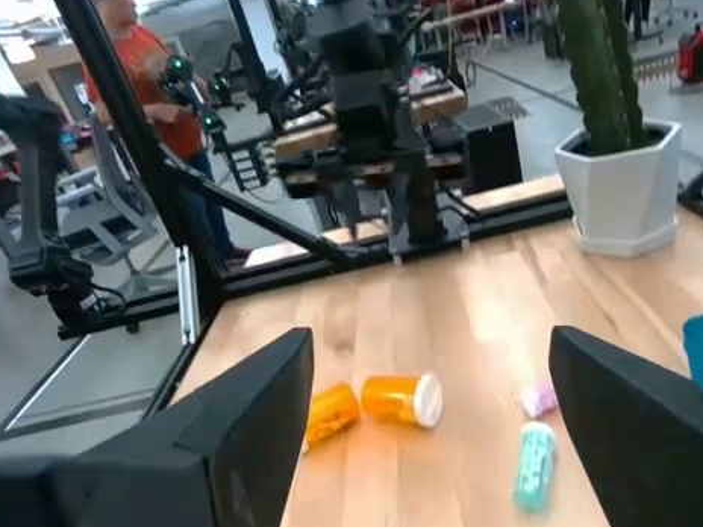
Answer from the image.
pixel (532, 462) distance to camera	35.7 centimeters
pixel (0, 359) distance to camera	297.4 centimeters
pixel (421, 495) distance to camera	38.6 centimeters
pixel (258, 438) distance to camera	7.2 centimeters
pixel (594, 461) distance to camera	8.7 centimeters
